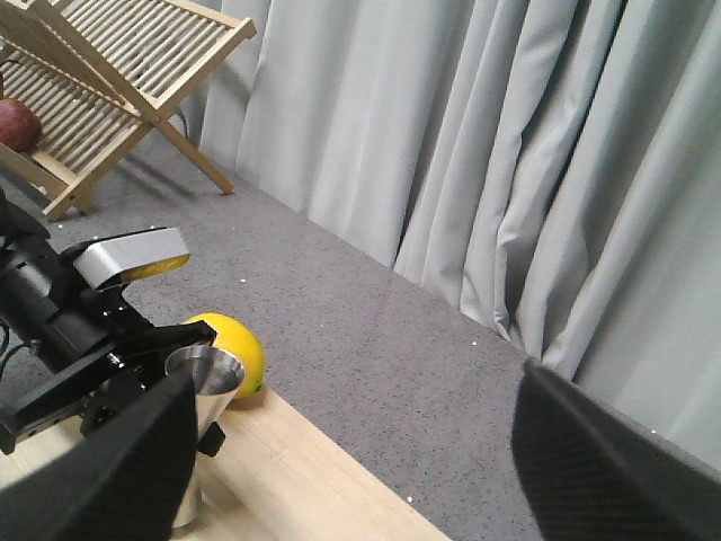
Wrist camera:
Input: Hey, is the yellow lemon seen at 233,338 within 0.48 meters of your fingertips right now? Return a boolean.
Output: true
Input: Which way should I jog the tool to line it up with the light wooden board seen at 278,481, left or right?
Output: left
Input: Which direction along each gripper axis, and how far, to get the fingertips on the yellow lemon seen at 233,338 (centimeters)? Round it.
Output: left: 11 centimeters, down: 16 centimeters and forward: 32 centimeters
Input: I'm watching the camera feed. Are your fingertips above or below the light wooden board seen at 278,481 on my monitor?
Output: above
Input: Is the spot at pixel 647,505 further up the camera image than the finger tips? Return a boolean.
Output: false
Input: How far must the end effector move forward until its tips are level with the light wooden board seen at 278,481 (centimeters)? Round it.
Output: 24 centimeters
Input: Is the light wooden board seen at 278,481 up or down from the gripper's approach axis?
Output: down
